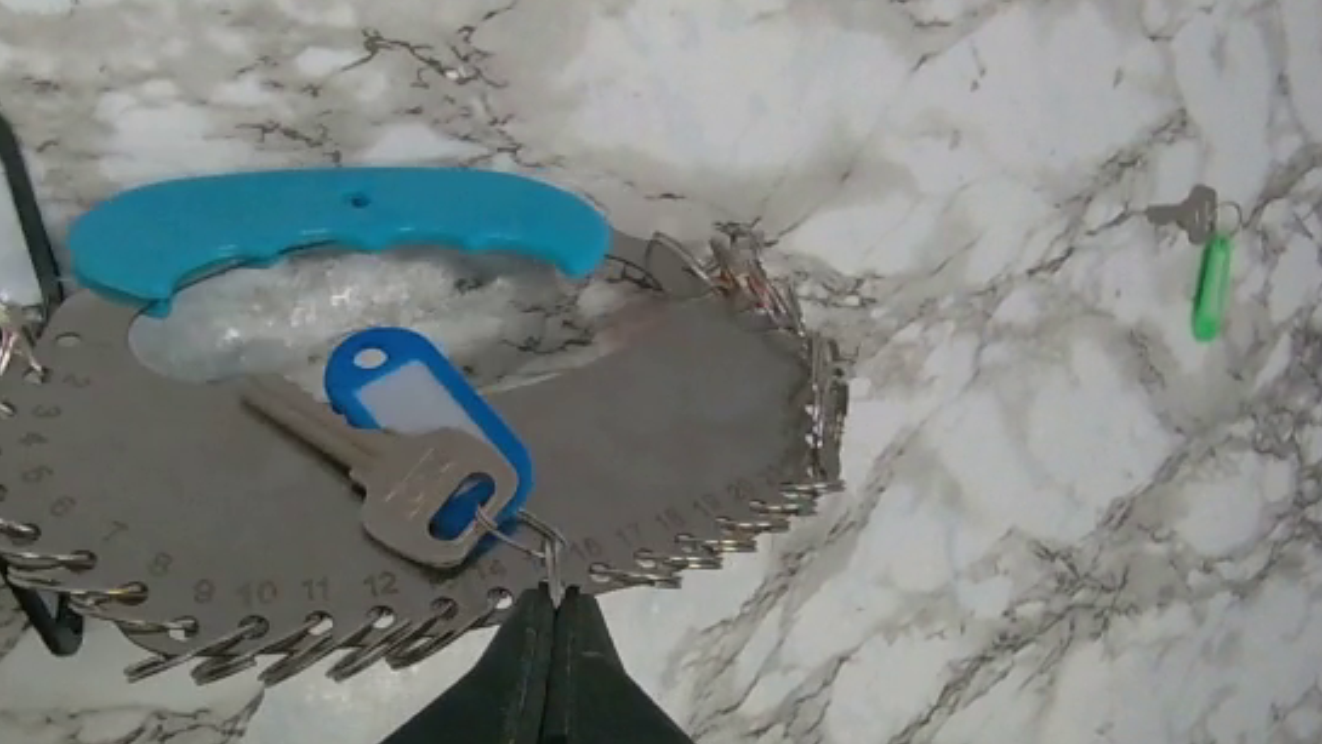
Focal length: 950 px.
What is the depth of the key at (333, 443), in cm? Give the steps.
True size ~ 5.4 cm
Opposite edges: (243, 398), (493, 523)
Size in the image = sqrt((493 - 243)**2 + (523 - 398)**2) = 280 px
Distance = focal length * true size / size in the image = 950 * 5.4 / 280 = 18.3 cm
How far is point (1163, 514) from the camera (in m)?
0.434
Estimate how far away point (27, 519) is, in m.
0.160
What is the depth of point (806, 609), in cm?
32.0
